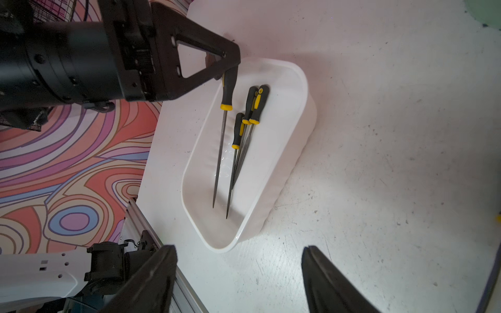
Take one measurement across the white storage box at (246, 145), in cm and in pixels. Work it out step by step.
Physical size ≈ 24.7 cm
Edge pixels: (200, 236), (289, 62)
Size in pixels = √((289 - 200)² + (236 - 62)²) = 195 px
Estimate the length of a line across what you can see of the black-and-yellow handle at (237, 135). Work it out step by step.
Physical size ≈ 6.5 cm
Edge pixels: (236, 149), (241, 112)
Size in pixels = √((241 - 236)² + (149 - 112)²) = 37 px
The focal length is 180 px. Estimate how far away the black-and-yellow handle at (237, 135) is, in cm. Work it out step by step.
Depth = focal length × physical size / size in pixels = 180 × 6.5 / 37 = 31.6 cm
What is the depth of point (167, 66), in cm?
14.3
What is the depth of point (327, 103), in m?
0.237
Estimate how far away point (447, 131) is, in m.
0.160
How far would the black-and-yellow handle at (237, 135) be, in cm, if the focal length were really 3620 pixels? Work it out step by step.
Depth = focal length × physical size / size in pixels = 3620 × 6.5 / 37 = 635.9 cm
